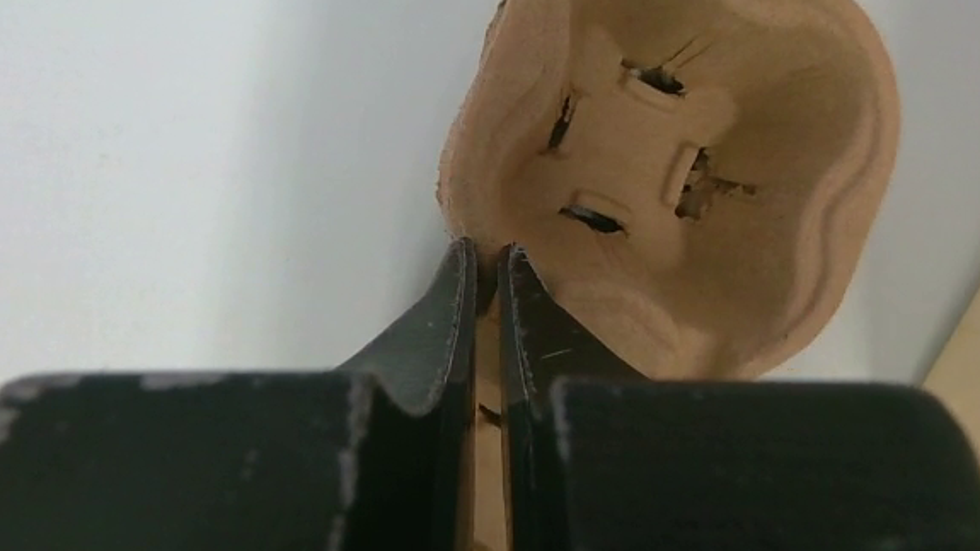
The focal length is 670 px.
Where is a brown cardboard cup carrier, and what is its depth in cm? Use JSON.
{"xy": [679, 121], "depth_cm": 18.6}
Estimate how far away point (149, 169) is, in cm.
22.3
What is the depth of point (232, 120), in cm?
22.3
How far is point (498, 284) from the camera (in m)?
0.117
